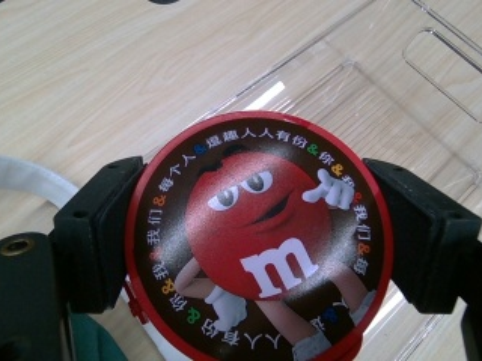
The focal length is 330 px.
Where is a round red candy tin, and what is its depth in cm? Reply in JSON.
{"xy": [258, 242], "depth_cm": 8.1}
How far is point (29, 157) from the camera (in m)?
0.26
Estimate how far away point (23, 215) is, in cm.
24.0
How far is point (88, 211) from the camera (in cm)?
7.2
